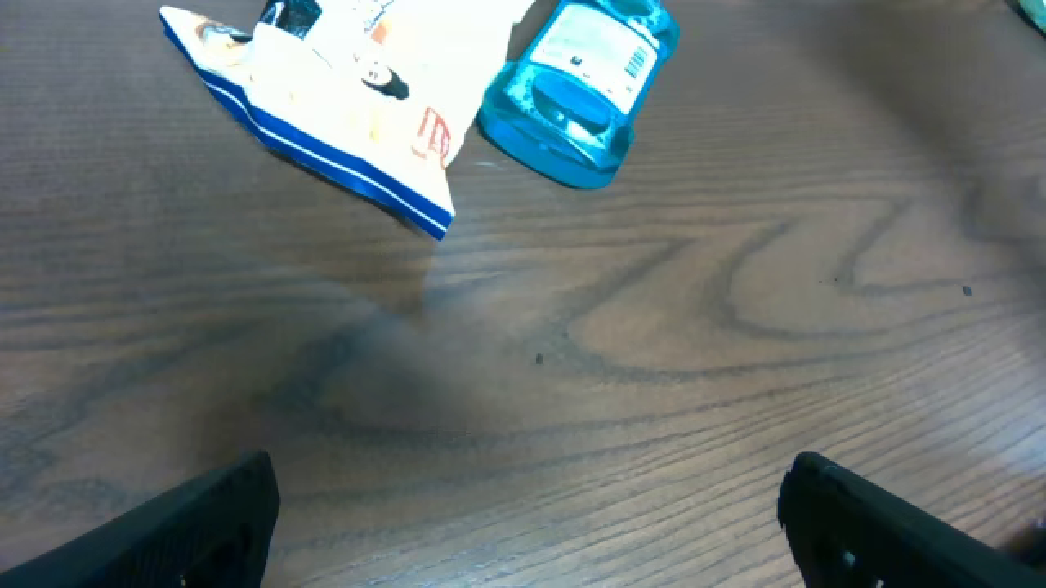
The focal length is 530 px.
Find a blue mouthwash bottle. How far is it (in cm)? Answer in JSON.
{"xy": [564, 97], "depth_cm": 26.0}
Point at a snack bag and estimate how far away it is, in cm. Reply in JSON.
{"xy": [353, 80], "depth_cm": 20.4}
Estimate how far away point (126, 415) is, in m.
0.184
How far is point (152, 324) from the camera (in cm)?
19.7
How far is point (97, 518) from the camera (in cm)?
17.1
